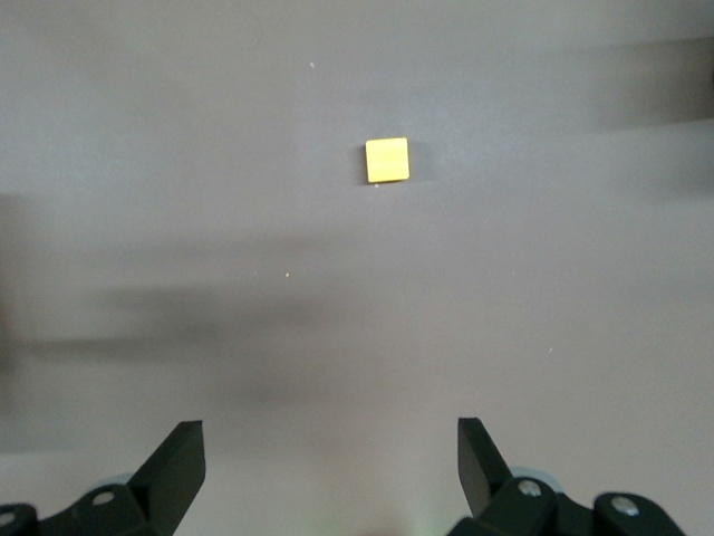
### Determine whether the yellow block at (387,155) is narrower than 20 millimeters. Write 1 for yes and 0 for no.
0

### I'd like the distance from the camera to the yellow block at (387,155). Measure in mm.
About 524 millimeters

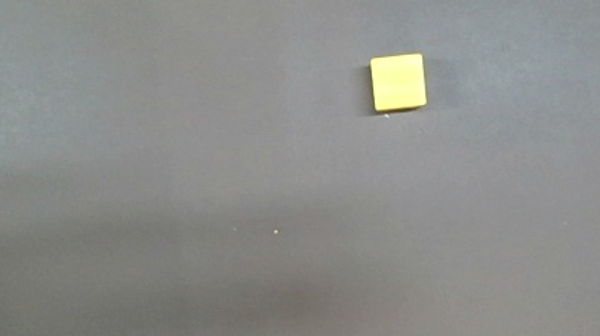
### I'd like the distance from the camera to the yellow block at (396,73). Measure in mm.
About 551 millimeters

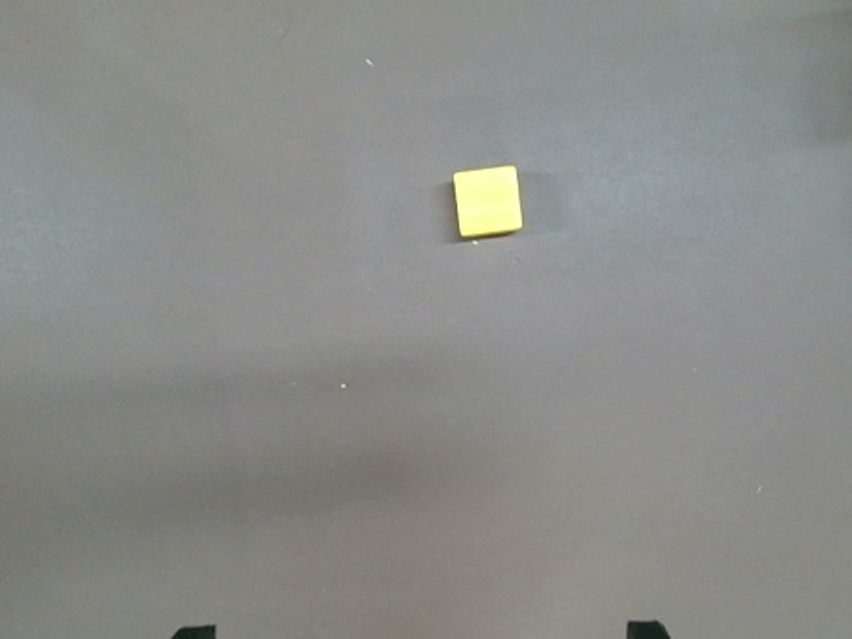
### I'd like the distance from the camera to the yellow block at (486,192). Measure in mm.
About 549 millimeters

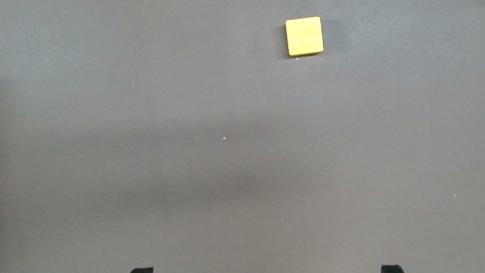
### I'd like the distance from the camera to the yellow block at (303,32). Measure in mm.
About 550 millimeters

